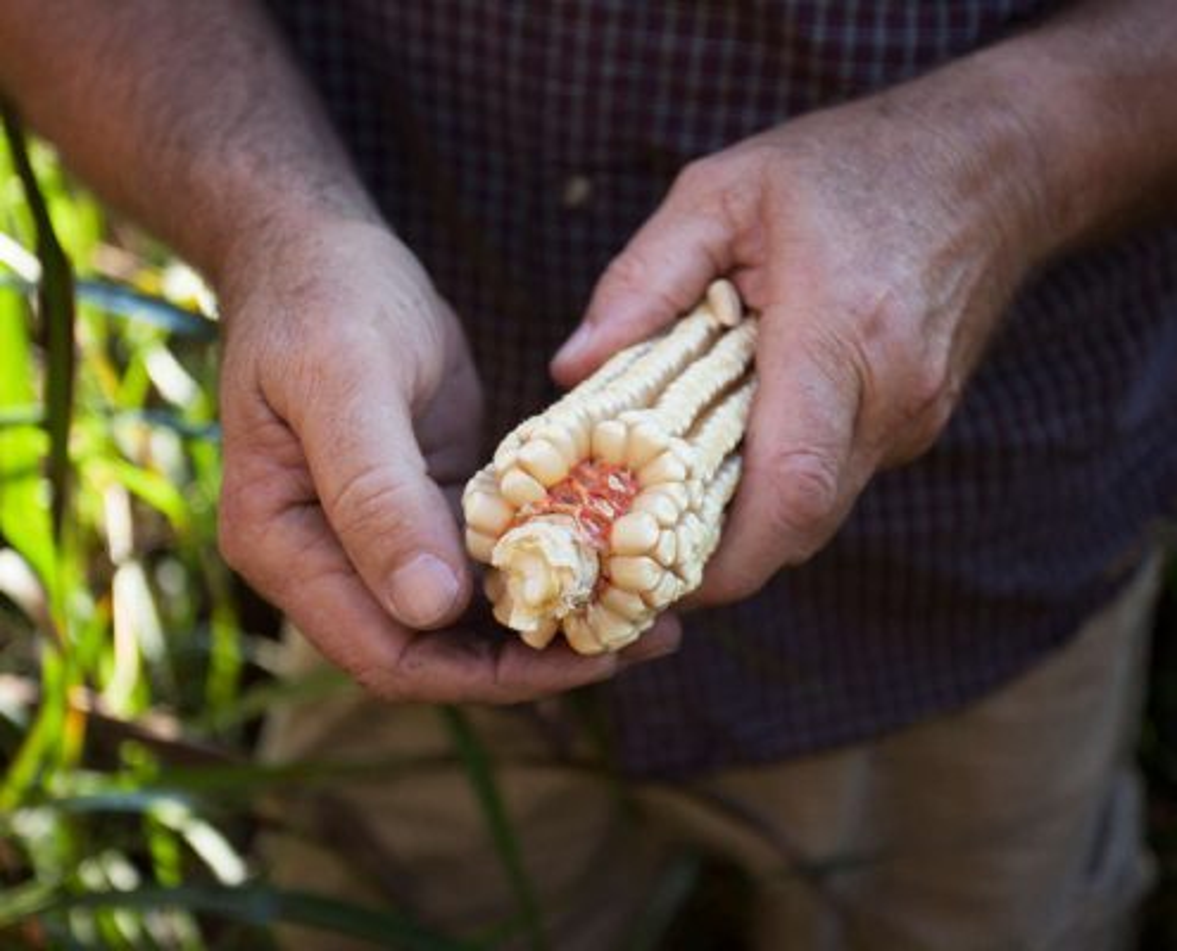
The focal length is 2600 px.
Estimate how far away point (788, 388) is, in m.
0.645
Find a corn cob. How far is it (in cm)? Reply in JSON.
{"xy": [619, 486], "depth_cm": 59.8}
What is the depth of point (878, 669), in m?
0.876
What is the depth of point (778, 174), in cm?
67.7
